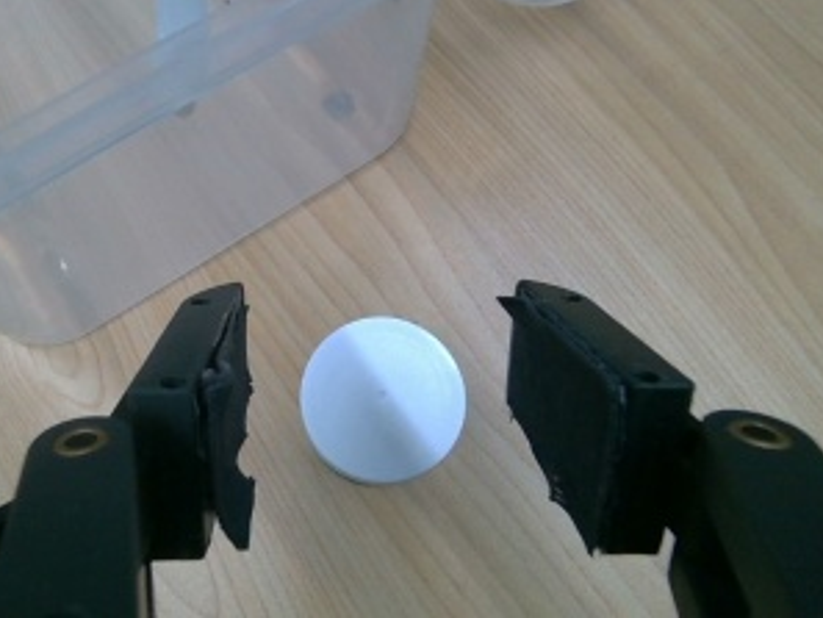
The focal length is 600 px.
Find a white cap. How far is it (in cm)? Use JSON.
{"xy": [381, 400], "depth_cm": 14.5}
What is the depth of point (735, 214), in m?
0.22
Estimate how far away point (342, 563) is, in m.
0.18
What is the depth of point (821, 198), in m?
0.22
